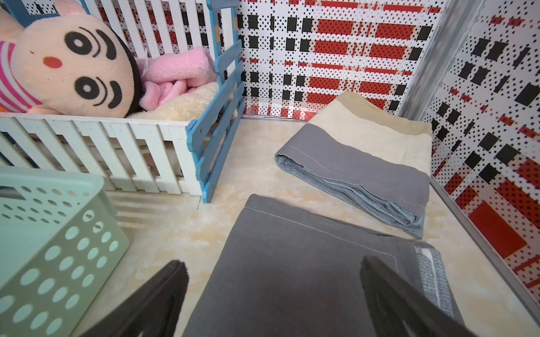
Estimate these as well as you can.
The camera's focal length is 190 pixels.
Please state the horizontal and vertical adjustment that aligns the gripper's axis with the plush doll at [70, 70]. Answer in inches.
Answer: 8.7 in left; 3.3 in up.
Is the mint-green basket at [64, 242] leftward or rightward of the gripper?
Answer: Left.
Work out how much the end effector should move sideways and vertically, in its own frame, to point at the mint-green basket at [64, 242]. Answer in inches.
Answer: 6.0 in left; 0.9 in down.
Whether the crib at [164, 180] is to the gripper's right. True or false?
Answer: False.
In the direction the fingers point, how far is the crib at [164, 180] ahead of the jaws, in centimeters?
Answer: 15.6 cm.
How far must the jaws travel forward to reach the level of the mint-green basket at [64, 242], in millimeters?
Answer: 38 mm.
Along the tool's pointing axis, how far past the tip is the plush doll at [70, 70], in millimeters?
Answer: 166 mm.
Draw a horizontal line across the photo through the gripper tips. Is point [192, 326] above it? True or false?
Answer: False.
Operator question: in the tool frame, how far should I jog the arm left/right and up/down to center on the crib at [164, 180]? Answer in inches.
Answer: 5.7 in left; 1.6 in down.
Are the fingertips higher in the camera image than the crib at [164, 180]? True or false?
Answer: False.
